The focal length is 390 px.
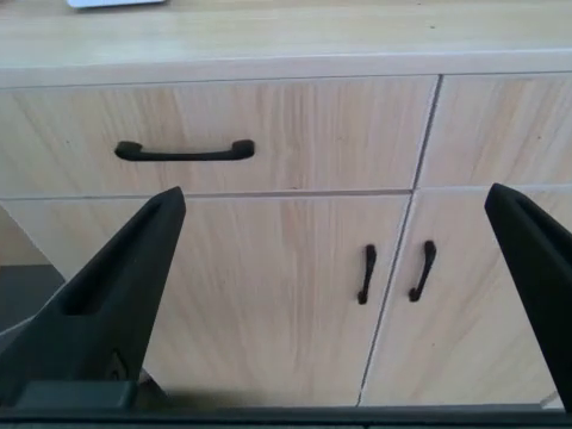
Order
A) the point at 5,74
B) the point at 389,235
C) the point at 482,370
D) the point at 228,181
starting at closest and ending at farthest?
the point at 5,74
the point at 228,181
the point at 389,235
the point at 482,370

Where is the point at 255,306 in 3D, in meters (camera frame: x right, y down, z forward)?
(-0.048, 0.150, 0.635)

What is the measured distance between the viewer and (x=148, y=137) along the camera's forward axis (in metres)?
0.358

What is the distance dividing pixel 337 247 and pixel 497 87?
259 millimetres

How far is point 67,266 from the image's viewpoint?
536 millimetres

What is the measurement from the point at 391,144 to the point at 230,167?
157mm

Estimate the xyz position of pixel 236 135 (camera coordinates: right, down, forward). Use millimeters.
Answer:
(-44, -71, 354)

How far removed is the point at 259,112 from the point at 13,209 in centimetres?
30.3

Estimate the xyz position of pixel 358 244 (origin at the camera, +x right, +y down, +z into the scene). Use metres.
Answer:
(0.092, 0.039, 0.491)

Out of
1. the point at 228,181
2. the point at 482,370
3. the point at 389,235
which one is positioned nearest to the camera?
the point at 228,181

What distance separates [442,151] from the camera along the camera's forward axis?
1.209 feet

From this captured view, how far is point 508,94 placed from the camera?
32.1 cm

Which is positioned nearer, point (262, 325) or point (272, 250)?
point (272, 250)

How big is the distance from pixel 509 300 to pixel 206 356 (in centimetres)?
59.1

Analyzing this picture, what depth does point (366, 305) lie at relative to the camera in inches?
24.73

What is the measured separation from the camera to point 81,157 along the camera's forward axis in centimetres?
37.8

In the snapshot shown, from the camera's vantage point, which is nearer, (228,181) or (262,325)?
(228,181)

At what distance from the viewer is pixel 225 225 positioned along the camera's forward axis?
461mm

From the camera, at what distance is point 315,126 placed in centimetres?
34.6

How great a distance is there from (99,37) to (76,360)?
1.121ft

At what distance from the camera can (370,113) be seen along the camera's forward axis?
33.5 centimetres

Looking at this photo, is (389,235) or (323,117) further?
(389,235)

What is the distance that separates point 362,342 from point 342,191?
0.451 metres
